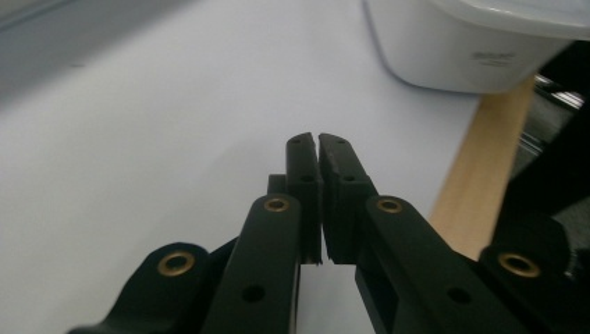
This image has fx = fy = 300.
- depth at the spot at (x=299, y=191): 8.7 cm
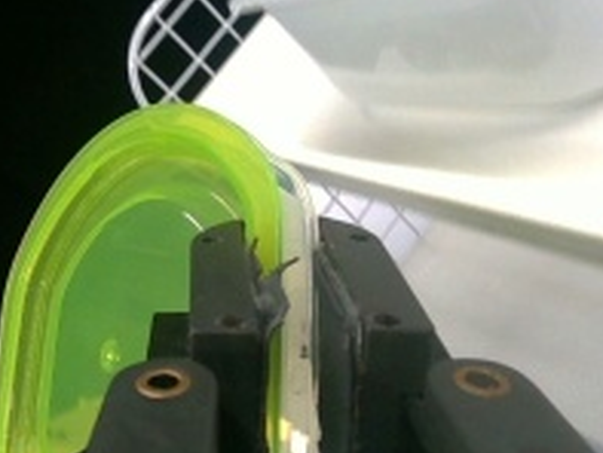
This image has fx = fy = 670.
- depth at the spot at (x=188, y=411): 6.6 cm
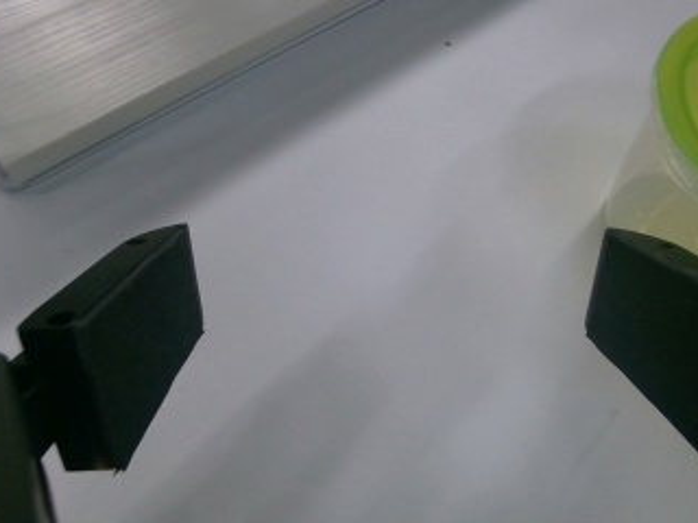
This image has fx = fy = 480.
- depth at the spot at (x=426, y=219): 17.6 cm
